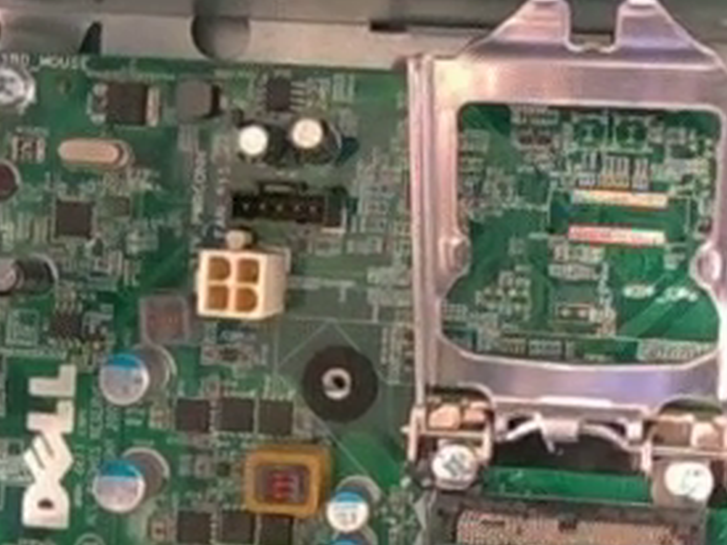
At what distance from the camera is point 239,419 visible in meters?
0.169

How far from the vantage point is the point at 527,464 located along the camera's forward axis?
161 millimetres

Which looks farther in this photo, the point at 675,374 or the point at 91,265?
the point at 91,265

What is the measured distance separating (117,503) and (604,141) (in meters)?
0.093

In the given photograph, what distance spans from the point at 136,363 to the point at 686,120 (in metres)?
0.092

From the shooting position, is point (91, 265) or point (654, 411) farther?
point (91, 265)

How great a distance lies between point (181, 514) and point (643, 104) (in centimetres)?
9.6

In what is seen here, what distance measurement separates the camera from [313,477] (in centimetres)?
16.0

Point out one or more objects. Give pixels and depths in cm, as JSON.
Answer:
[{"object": "dark socket", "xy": [569, 530], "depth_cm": 15.8}, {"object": "green motherboard", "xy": [133, 395], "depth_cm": 16.5}]

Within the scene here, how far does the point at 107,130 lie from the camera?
0.568 feet

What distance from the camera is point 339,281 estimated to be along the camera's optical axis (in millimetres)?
166

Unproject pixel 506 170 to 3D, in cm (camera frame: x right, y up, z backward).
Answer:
(2.2, 1.6, -16.1)

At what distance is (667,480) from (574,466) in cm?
1.4

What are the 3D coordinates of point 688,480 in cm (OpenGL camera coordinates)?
(5.0, -3.2, -15.6)

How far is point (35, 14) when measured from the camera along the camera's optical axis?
0.605ft

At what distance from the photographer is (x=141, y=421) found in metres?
0.173

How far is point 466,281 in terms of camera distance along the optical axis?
0.163m
